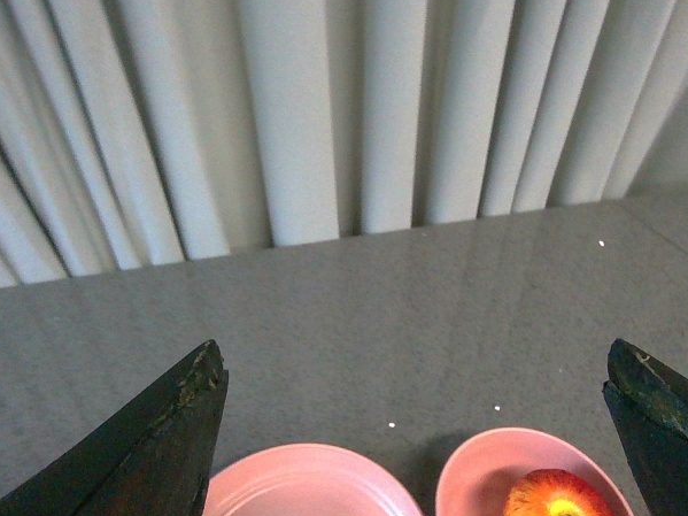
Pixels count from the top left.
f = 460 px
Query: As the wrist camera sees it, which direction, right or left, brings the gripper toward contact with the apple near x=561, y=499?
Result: Right.
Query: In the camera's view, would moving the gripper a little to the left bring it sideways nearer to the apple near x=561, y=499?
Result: No.
